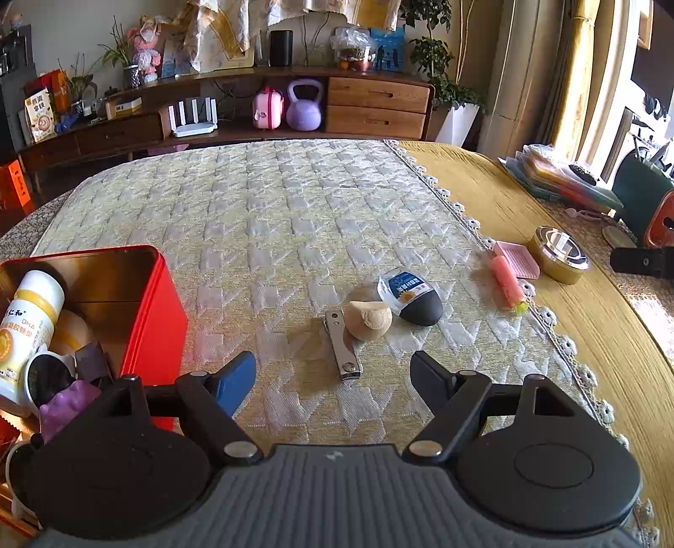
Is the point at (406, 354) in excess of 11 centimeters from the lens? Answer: Yes.
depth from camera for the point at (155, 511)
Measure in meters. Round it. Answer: 0.04 meters.
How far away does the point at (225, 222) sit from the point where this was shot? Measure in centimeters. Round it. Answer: 30 centimeters.
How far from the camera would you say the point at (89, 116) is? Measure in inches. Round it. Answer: 49 inches.
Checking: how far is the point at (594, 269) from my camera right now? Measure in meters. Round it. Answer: 0.30 meters.
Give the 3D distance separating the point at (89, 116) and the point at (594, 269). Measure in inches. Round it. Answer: 87 inches.
